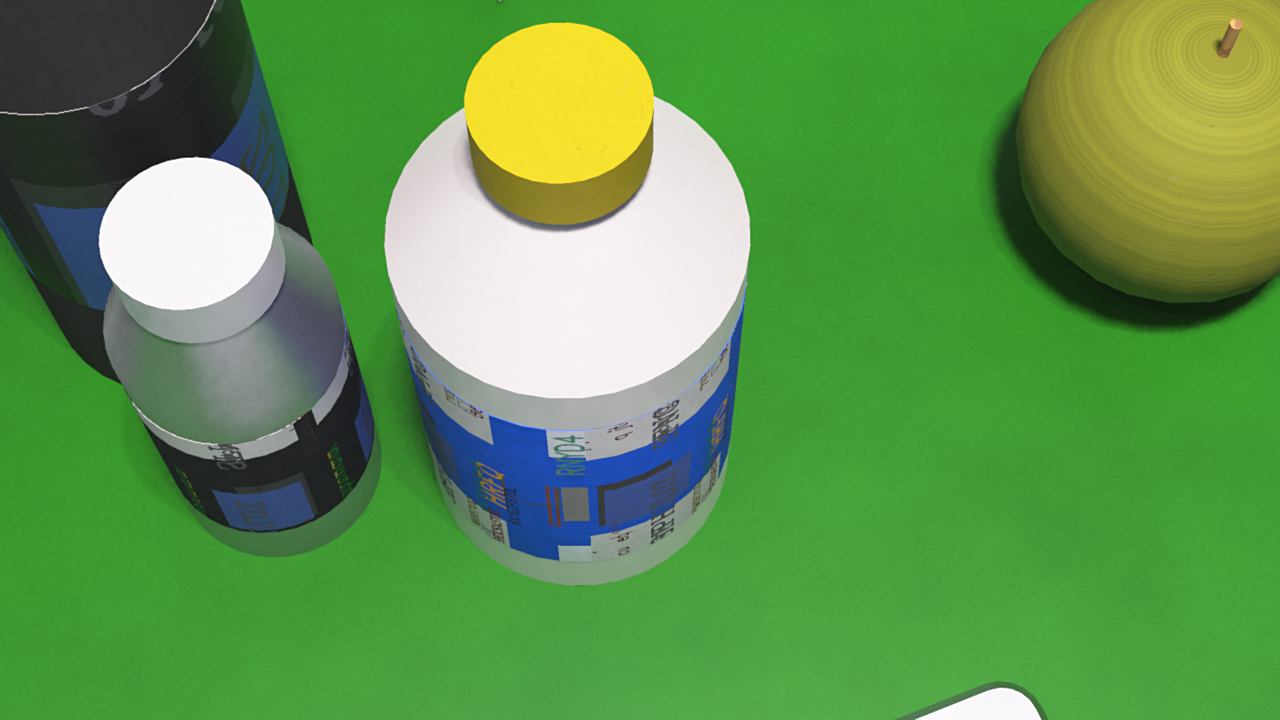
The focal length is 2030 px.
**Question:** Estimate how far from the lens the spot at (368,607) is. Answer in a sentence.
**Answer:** It's 429mm away.

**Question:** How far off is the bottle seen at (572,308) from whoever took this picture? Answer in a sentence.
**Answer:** It's roughly 336mm from the lens.

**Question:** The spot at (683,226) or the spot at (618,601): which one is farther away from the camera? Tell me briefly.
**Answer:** Looks like the spot at (618,601).

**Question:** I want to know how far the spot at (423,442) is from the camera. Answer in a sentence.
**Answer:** The camera is 446mm from the spot at (423,442).

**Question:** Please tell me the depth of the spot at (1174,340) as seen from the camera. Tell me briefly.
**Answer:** 456mm, roughly.

